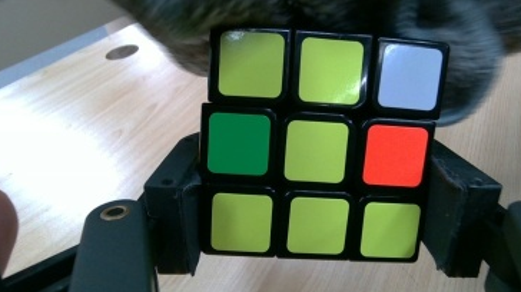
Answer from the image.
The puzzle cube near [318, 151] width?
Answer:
Somewhere near 6.0 cm.
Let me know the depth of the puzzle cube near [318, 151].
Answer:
8.1 cm or so.
